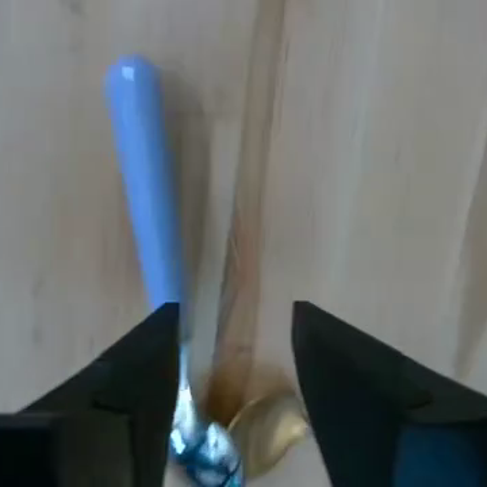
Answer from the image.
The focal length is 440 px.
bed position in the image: not in frame
the lavender-handled spoon at pixel (x=146, y=190) lateral side vs the fingertips: left
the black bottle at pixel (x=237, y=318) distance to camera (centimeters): not in the image
